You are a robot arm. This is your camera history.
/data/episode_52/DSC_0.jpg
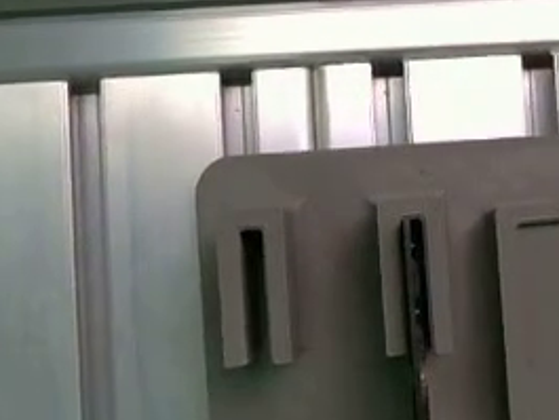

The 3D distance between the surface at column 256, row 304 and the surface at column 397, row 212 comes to 0.039 metres.
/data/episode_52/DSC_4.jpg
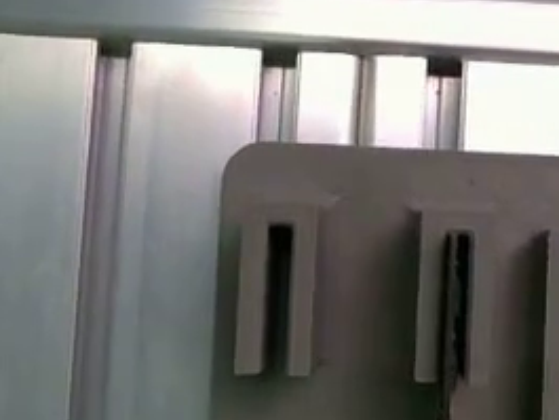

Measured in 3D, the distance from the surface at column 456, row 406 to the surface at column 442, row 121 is 0.067 metres.
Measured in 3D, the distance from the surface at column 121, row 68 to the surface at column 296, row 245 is 0.069 metres.
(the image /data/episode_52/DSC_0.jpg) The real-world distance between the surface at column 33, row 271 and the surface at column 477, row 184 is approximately 0.115 metres.
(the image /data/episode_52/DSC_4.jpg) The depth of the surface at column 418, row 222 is 0.189 metres.
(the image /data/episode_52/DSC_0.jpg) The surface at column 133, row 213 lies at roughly 0.220 metres from the camera.
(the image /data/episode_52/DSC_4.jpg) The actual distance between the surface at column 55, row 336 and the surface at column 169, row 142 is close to 0.052 metres.
